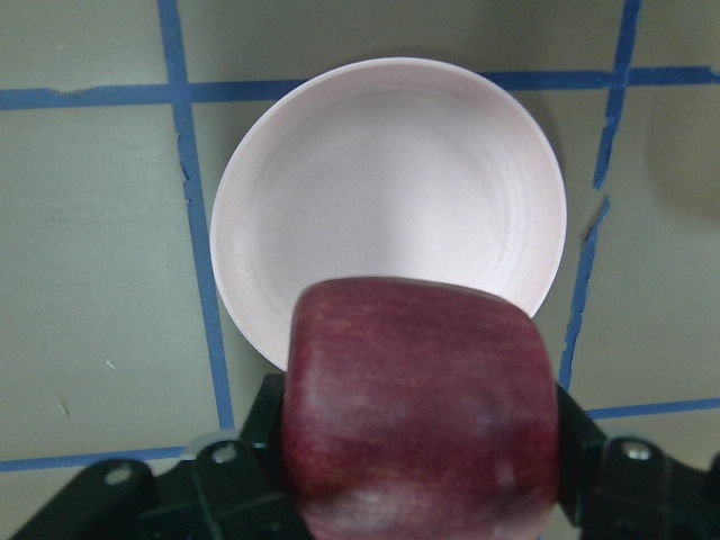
The spot at 615,506 — depth (centimetres)? A rough figure will do. Just the number.
Answer: 8
What depth does the camera see the spot at 560,408 at (centimetres)? A rough figure will do. Just the number.
Answer: 13
Estimate depth: the spot at 73,458. Use centimetres. A rough figure will do. Just the number.
Answer: 36
Work out whether the spot at 159,62 or the spot at 345,503 is the more distant one.
Answer: spot at 159,62
